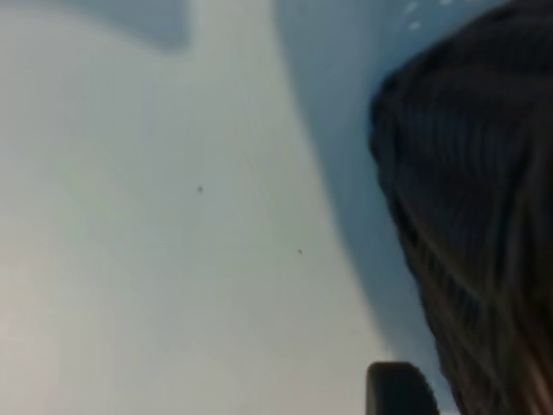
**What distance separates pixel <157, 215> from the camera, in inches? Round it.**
About 7 in.

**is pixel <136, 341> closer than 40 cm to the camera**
Yes

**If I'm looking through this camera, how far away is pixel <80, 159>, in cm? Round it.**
Looks like 16 cm.

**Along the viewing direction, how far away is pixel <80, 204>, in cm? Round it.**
About 16 cm from the camera.

